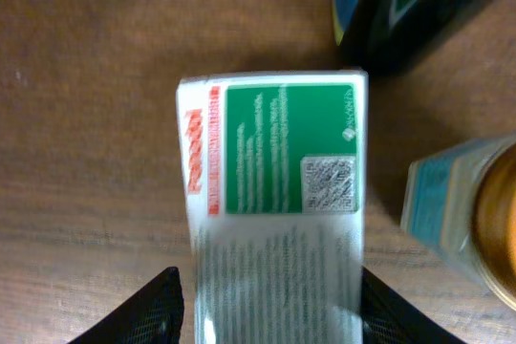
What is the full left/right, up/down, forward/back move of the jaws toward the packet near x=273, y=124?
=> 2 millimetres to the right; 50 millimetres up; 2 millimetres forward
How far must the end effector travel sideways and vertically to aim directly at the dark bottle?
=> 30 millimetres to the right; 70 millimetres up
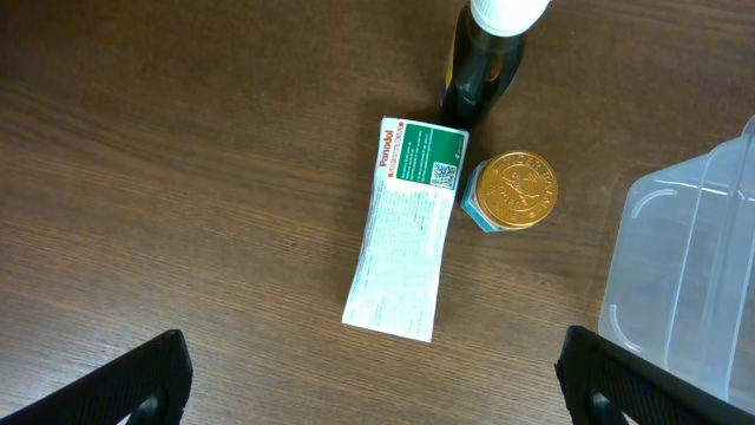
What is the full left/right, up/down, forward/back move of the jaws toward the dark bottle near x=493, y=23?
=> 46 millimetres to the right; 74 millimetres up; 97 millimetres forward
